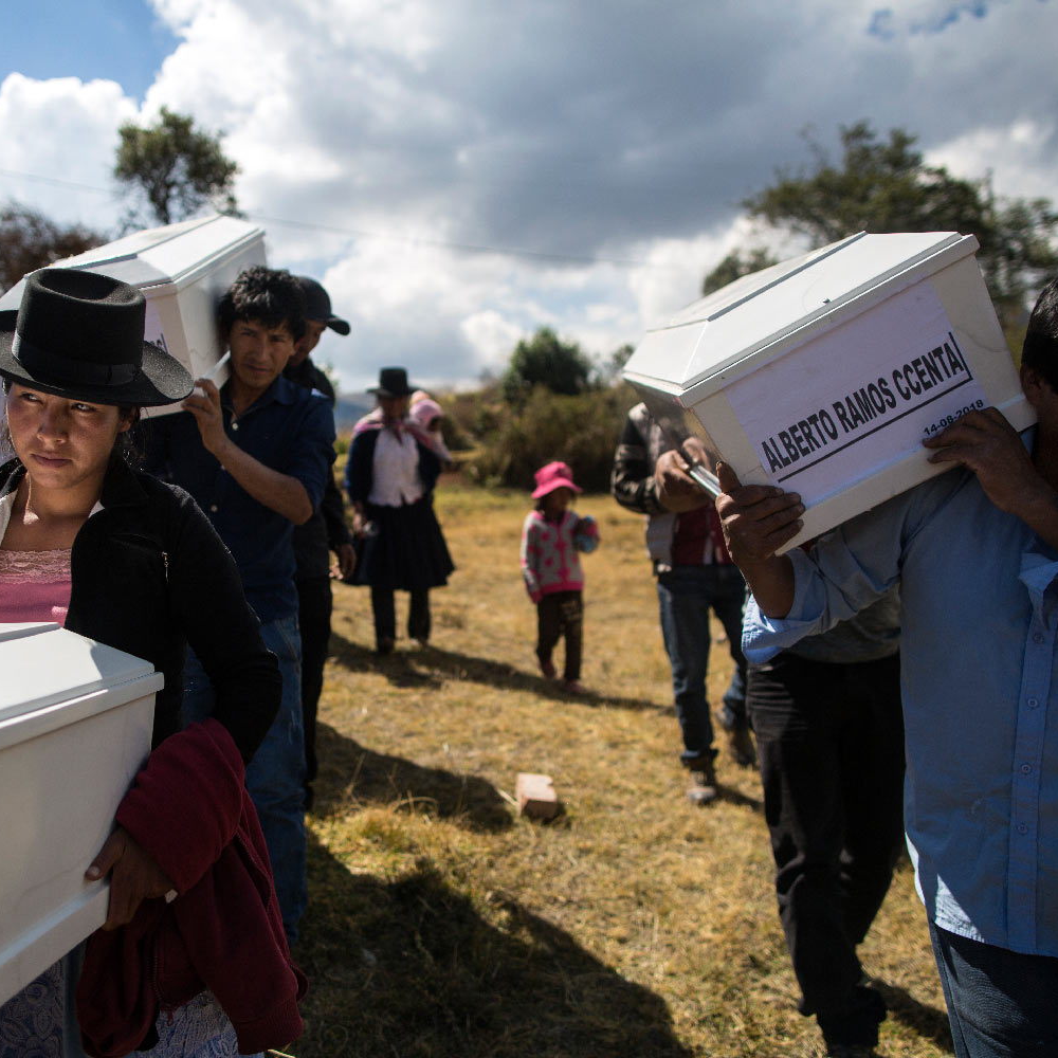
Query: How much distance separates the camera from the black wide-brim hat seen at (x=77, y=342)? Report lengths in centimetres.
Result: 152 cm
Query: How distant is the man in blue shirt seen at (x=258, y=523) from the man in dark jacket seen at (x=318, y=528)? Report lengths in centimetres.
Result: 85 cm
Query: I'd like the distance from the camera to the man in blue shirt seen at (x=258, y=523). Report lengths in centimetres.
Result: 228 cm
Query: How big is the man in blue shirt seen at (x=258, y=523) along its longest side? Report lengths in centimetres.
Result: 145 cm
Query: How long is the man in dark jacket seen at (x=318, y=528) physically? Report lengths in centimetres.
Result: 155 cm
